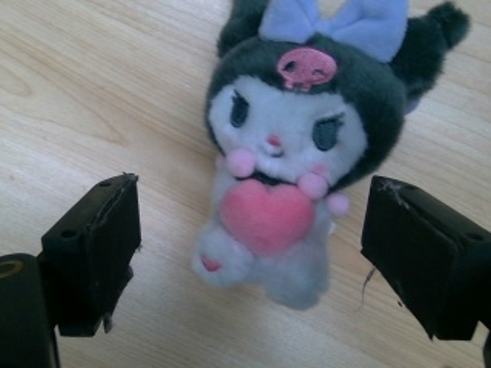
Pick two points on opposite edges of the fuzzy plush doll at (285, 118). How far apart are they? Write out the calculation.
Actual size ≈ 6.4 cm
Endpoints: (212, 78), (375, 168)
Size in the image = √((375 - 212)² + (168 - 78)²) = 186 px
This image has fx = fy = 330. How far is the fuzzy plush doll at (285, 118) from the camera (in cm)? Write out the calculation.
Depth = focal length · actual size / size in the image = 330 · 6.4 / 186 = 11.4 cm
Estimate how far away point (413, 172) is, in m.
0.159
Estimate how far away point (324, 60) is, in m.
0.111
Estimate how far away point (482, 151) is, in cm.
15.8
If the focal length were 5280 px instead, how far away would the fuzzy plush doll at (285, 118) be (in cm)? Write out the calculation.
Depth = focal length · actual size / size in the image = 5280 · 6.4 / 186 = 181.7 cm
